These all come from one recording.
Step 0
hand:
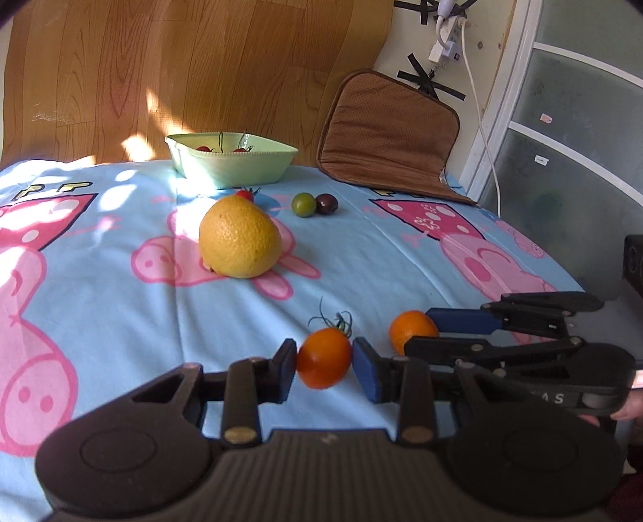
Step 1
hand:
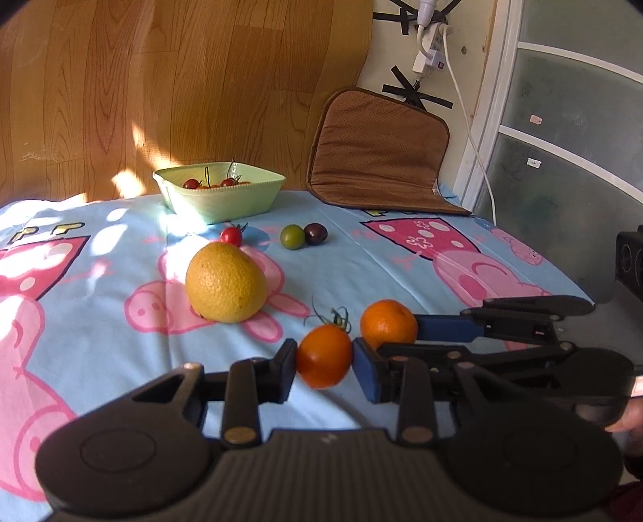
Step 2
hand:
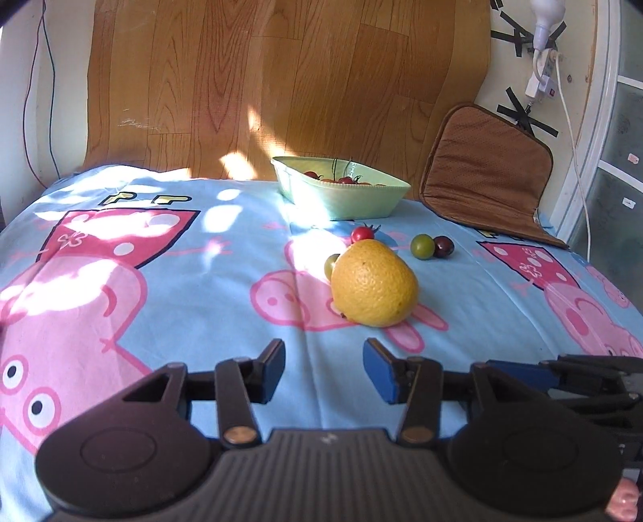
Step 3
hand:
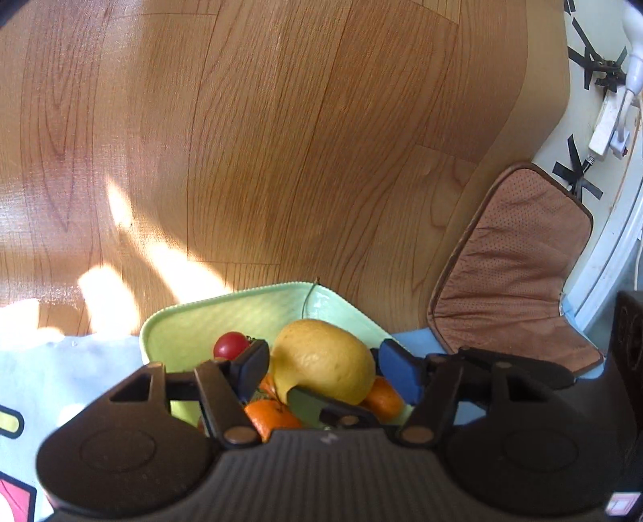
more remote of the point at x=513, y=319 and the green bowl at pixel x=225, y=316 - the point at x=513, y=319
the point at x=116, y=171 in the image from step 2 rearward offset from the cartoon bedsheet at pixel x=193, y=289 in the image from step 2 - 18.0 cm
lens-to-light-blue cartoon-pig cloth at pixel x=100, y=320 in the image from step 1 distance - 19.3 cm
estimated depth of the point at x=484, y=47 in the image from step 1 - 58.7 cm
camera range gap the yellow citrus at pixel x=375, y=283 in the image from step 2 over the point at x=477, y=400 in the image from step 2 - 12.0 cm
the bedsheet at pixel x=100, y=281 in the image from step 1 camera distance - 23.1 cm
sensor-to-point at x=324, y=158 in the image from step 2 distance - 50.2 cm
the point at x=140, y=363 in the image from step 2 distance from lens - 15.5 cm
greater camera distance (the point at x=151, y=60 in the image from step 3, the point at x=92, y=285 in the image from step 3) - the point at x=92, y=285 in the image from step 3
